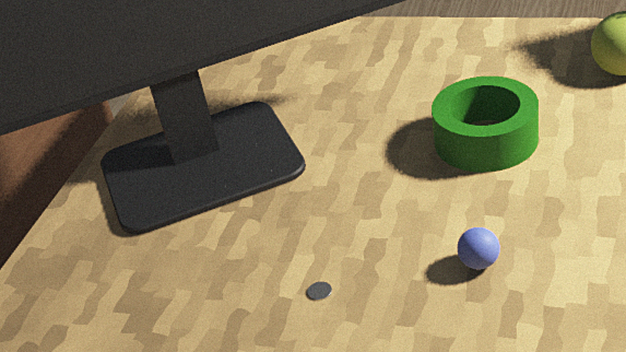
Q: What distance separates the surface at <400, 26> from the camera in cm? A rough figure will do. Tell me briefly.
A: It's 126 cm away.
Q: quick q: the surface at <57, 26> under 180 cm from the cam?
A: Yes
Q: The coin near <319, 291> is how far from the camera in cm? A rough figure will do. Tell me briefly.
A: It's roughly 89 cm from the lens.
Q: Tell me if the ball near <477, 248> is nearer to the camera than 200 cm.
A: Yes
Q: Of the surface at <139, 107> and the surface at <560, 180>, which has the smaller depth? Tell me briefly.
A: The surface at <560, 180> is nearer the lens.
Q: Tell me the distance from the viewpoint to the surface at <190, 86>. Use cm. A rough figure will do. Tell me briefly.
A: It's about 103 cm away.
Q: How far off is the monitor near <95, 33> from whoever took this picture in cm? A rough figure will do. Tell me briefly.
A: 94 cm.
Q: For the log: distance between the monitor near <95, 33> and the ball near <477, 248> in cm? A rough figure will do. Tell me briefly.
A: About 44 cm.
